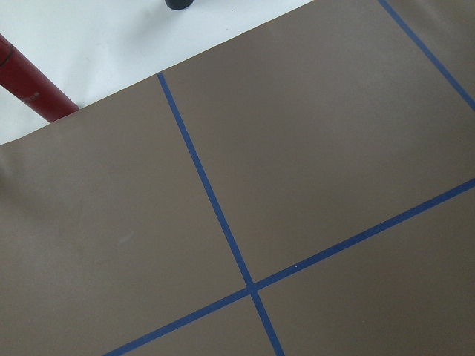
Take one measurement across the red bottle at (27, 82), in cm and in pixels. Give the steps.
Actual span ≈ 5.5 cm
Edges: (15, 96), (39, 71)
Apparent span = sqrt((39 - 15)^2 + (96 - 71)^2) = 35 px
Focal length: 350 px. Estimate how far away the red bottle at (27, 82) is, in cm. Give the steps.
Depth = focal length * actual span / apparent span = 350 * 5.5 / 35 = 55.0 cm
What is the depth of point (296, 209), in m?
0.483
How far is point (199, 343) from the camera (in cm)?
44.2
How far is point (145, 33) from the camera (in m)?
0.715
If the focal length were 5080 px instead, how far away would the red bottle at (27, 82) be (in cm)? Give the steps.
Depth = focal length * actual span / apparent span = 5080 * 5.5 / 35 = 798.3 cm
